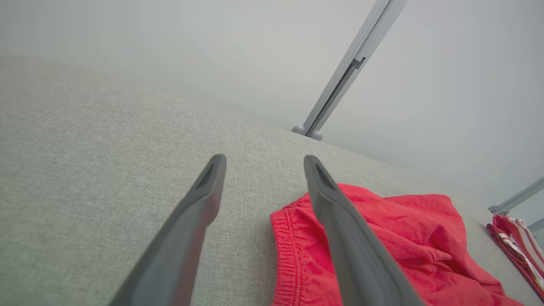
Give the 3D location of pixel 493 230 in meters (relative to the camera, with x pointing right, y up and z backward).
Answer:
(0.422, -0.164, -0.379)

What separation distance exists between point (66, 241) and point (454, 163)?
110.5 cm

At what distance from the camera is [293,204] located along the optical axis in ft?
0.69

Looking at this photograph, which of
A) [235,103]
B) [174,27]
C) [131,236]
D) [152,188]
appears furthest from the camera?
[235,103]

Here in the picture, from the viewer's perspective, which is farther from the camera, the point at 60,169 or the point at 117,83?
the point at 117,83

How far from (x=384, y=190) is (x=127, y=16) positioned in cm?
70.9

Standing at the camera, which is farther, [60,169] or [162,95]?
[162,95]

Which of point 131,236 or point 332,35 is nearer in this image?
point 131,236

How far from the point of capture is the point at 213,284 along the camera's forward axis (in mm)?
153

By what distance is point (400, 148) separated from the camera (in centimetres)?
77.4

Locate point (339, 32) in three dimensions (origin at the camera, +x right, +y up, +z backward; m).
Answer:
(0.175, 0.295, -0.545)

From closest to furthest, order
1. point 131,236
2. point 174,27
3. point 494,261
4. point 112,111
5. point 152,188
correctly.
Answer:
point 131,236
point 152,188
point 112,111
point 494,261
point 174,27

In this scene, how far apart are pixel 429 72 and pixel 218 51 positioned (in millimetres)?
609

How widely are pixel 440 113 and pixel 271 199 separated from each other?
738 millimetres

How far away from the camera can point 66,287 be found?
12.0 centimetres

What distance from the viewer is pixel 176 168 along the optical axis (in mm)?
221

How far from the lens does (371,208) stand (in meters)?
0.20

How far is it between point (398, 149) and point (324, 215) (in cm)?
83.1

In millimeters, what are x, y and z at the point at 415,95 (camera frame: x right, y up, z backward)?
(445, 156, -649)

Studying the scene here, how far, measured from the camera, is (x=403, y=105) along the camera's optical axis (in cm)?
67.1

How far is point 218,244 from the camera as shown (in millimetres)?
176

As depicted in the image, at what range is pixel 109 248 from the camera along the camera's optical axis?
0.14 m

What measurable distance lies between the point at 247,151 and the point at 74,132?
19.2cm
